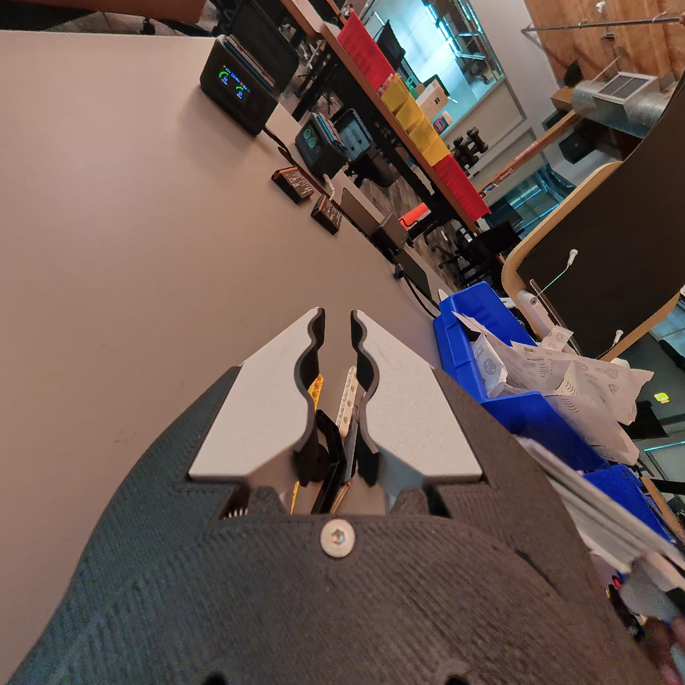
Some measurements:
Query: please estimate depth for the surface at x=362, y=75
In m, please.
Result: 1.233 m.
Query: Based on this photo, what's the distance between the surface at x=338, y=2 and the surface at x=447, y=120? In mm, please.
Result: 2960 mm.
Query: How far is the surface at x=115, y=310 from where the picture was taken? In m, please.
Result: 0.148 m.
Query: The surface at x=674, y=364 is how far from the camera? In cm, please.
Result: 481.5 cm.
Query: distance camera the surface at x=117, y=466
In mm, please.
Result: 119 mm.
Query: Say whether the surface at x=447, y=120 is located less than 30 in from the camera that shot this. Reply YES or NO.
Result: NO.
